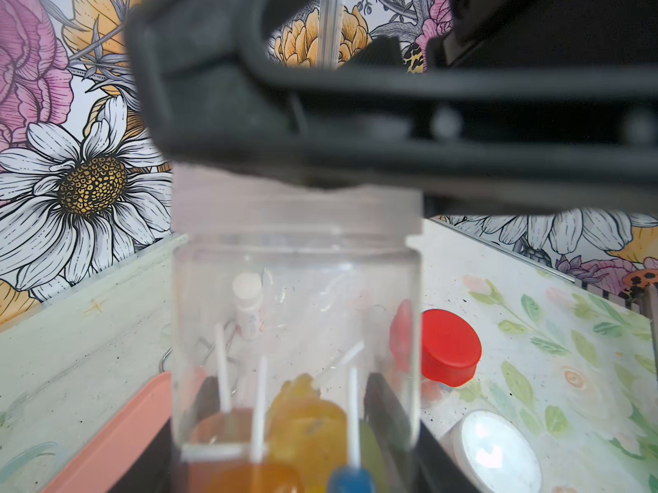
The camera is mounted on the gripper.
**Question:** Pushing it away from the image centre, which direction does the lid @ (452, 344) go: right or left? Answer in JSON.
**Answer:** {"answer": "right"}

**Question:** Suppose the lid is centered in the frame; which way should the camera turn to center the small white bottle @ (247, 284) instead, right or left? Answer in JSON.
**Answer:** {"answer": "left"}

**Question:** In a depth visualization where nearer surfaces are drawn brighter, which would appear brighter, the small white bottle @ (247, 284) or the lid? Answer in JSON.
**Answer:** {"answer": "the small white bottle"}

